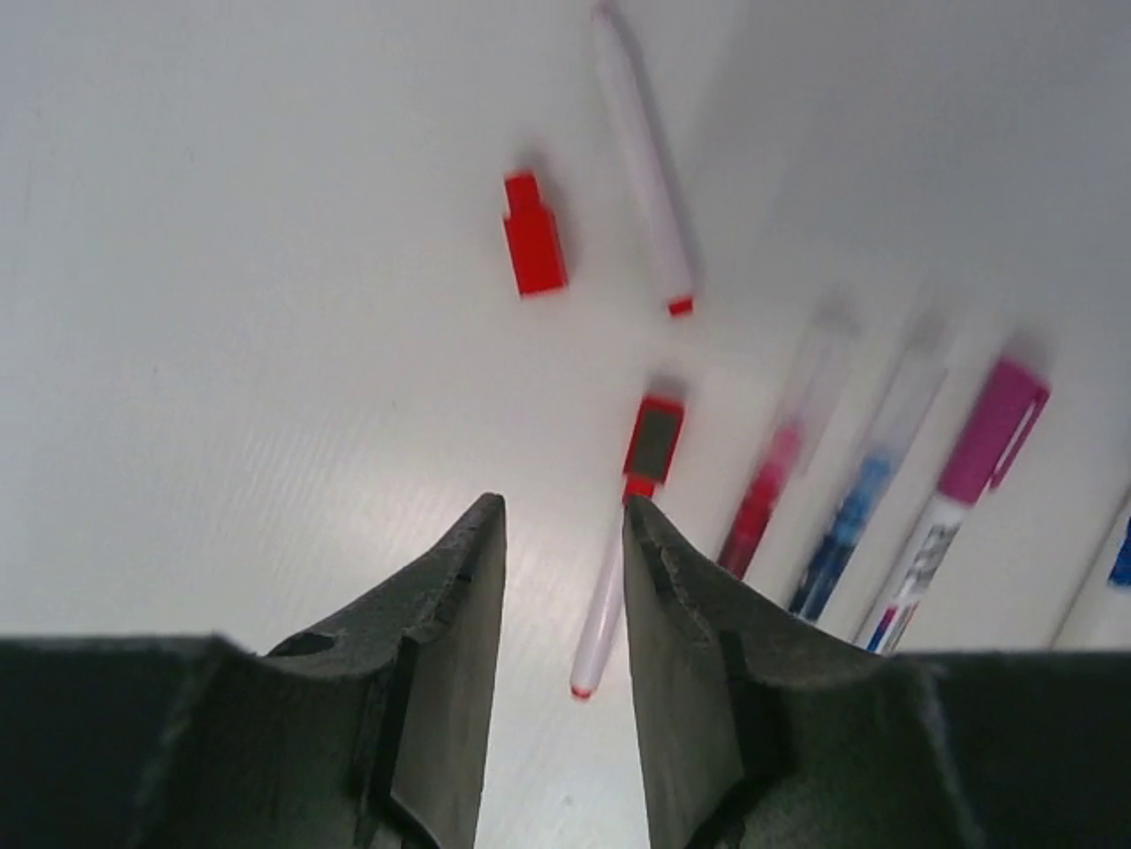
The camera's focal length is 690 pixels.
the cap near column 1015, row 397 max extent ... 1.5 inches
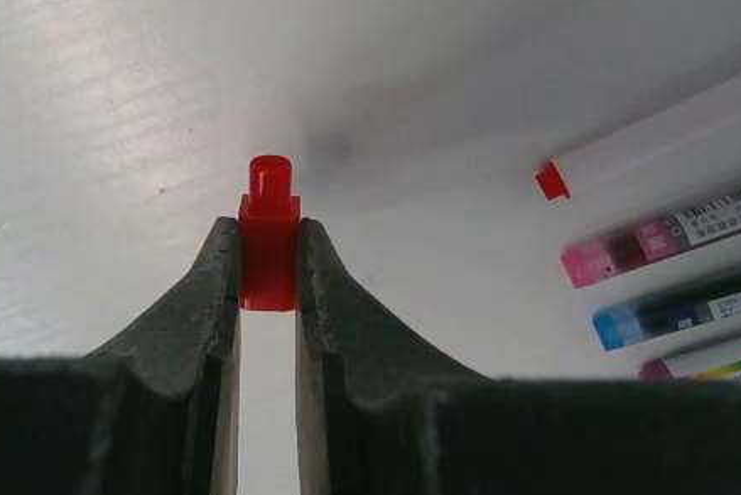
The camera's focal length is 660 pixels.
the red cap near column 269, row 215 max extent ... 1.3 inches
